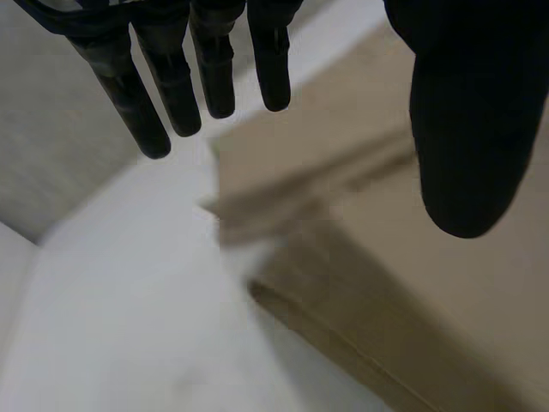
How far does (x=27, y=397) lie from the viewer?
0.362 m

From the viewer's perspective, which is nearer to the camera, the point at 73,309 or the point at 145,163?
the point at 73,309

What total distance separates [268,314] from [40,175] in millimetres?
620

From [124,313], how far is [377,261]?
28.0 centimetres

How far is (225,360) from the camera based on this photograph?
25.4 cm

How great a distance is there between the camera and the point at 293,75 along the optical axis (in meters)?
0.582

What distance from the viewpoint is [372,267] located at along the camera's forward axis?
0.782 feet

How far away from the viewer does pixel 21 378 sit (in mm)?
395

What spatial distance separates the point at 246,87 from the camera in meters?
0.670

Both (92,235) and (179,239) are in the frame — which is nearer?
(179,239)

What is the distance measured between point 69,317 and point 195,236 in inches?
8.07

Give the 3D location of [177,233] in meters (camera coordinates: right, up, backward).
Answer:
(-0.123, -0.031, -0.421)

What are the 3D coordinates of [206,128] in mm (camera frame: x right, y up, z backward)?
(-129, 150, -628)

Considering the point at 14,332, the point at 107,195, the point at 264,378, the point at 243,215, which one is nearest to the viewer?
the point at 264,378

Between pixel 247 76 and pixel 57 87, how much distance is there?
0.359 metres

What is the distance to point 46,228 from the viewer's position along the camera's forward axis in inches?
27.54

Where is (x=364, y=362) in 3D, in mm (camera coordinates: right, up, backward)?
(54, -93, -201)

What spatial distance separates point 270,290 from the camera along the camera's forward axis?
0.275 metres

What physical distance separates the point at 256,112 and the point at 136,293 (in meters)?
0.324

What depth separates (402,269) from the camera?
0.742 ft

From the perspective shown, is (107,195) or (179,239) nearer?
(179,239)

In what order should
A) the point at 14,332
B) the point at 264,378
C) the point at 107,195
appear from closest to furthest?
the point at 264,378
the point at 14,332
the point at 107,195

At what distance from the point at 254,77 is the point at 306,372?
600mm
